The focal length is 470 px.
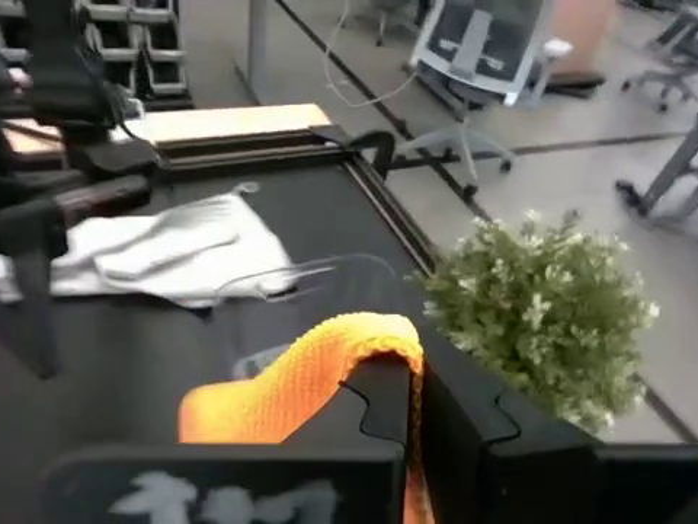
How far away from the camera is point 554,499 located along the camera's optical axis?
0.139 ft

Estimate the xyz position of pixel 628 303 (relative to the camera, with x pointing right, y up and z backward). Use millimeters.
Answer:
(200, -30, -328)

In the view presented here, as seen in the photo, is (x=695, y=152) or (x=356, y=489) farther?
(x=695, y=152)

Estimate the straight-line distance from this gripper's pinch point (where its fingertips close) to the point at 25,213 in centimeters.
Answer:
20.6

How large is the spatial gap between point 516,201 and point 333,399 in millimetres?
2473

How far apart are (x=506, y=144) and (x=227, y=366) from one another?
2663mm

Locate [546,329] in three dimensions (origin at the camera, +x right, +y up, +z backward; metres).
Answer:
(0.138, -0.047, -0.325)

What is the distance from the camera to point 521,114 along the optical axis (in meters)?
3.103

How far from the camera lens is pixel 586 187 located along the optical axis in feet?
8.511

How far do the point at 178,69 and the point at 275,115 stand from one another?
1721mm

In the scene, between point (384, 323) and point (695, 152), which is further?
point (695, 152)

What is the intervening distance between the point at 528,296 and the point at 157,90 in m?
2.319

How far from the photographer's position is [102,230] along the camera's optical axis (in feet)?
1.729

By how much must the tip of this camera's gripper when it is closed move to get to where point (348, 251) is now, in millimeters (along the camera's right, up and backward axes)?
(-14, 33, -511)

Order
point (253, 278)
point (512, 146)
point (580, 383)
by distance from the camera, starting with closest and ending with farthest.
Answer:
point (580, 383) → point (253, 278) → point (512, 146)

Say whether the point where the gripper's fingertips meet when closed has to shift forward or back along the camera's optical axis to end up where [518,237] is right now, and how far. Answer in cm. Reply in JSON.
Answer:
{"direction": "forward", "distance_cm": 25.5}

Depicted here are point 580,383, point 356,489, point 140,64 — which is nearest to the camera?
point 356,489

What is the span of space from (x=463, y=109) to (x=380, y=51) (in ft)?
3.789

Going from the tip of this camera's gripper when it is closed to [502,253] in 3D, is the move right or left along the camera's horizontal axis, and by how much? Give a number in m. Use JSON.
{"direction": "right", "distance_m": 0.104}

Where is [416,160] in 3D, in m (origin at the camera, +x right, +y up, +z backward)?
(0.355, 0.528, -2.457)

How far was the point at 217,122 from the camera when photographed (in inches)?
30.28

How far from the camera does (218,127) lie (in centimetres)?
75.8

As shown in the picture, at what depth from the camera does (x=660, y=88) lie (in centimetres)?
403.2

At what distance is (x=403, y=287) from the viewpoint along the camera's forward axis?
0.591 meters

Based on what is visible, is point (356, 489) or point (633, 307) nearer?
point (356, 489)

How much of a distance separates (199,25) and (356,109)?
1.290 metres

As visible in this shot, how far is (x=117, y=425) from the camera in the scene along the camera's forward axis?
0.409m
